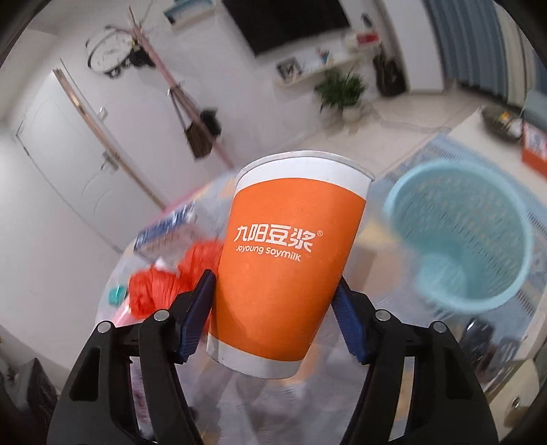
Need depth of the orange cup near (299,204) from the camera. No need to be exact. approximately 9cm
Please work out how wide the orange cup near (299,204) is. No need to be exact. approximately 6cm
